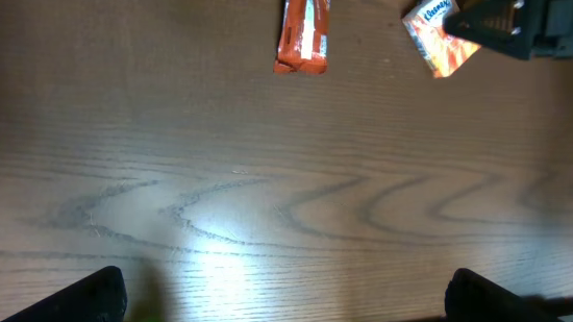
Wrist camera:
**How far back from the lens is the surface at 519,152, in cm?**
43.3 cm

**How far back from the lens is the surface at 113,299, in cm?**
8.9 cm

**Between the surface at 372,177 and the surface at 517,217, how far is it, in cm?**
23.3 cm

**what depth is the surface at 517,217 at
Answer in cm.**
45.7 cm

**For this image, determine the depth of the surface at 456,113. Answer in cm.**
39.7 cm

**what depth is the surface at 213,225 at
Answer in cm.**
35.3 cm

**Which of the surface at 123,246 and the surface at 372,177 is the camera farther from?**
the surface at 372,177

